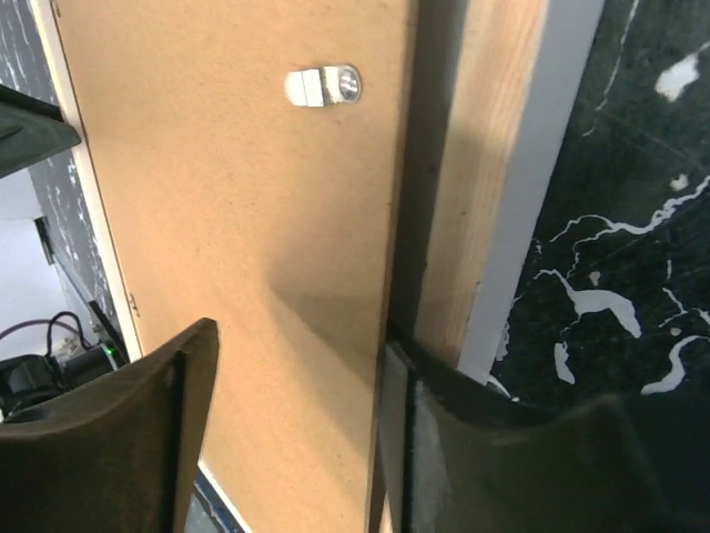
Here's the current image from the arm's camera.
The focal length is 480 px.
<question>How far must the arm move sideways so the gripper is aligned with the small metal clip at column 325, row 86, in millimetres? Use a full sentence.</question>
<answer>I need to move sideways to line up with the small metal clip at column 325, row 86, and the move is 10 mm right.</answer>
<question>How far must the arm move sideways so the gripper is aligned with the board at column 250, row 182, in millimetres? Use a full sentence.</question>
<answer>I need to move sideways to line up with the board at column 250, row 182, and the move is 17 mm left.</answer>
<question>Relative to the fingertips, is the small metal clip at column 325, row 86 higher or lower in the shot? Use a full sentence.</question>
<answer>The small metal clip at column 325, row 86 is higher in the shot.</answer>
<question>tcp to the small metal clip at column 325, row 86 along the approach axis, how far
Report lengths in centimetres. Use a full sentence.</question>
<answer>Along the tool axis, the small metal clip at column 325, row 86 sits beyond the tool tip by 3.9 cm.</answer>
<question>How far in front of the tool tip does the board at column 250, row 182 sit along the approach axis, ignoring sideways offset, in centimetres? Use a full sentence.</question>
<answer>The fingertips would draw even with the board at column 250, row 182 after a forward move of 5.8 cm.</answer>
